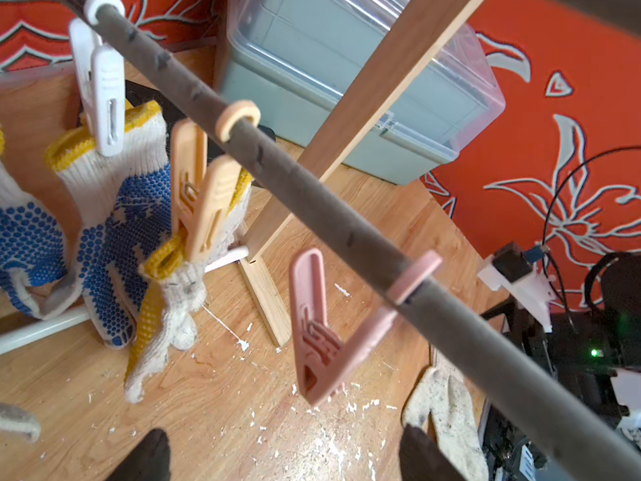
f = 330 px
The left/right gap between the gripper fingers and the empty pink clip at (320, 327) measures 0.5 inches right.
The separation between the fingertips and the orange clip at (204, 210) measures 3.1 inches.
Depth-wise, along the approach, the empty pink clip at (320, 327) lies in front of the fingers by 1.1 inches.
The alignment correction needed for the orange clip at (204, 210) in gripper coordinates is 1.2 inches left and 1.8 inches up.
